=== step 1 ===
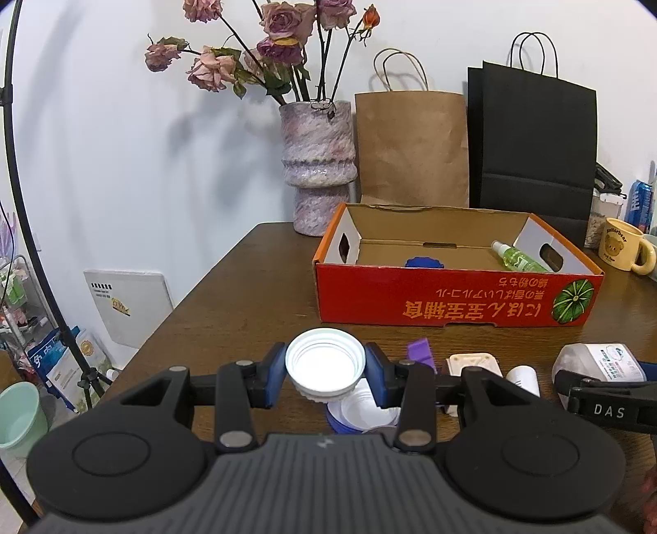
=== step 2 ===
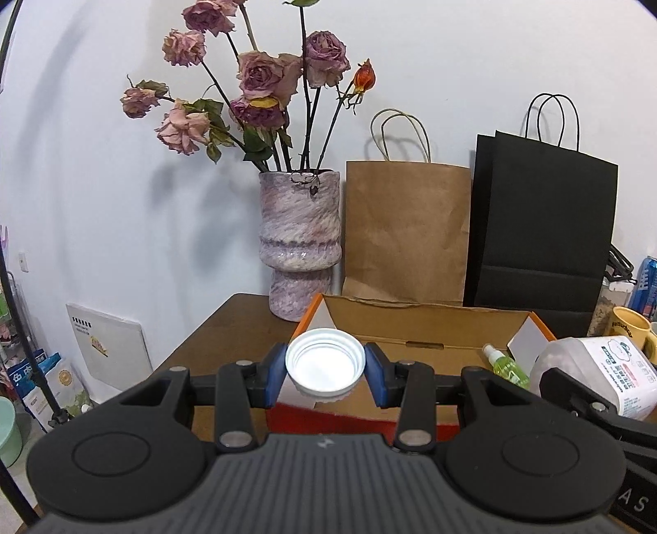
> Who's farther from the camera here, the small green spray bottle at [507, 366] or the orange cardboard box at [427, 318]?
The farther one is the orange cardboard box.
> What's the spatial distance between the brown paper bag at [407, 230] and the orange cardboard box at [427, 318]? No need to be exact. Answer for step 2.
Somewhere around 14 cm.
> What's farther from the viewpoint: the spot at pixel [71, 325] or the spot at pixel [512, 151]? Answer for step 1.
The spot at pixel [71, 325] is further away.
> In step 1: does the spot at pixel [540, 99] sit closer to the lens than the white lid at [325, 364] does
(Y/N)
N
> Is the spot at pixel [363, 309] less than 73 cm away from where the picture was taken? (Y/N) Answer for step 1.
Y
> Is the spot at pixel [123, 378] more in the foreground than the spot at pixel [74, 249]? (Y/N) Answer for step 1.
Y
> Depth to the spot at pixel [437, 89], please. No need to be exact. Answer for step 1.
The camera is 49 cm from the spot at pixel [437, 89].
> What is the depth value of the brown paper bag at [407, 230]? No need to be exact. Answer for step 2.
Maybe 47 cm.
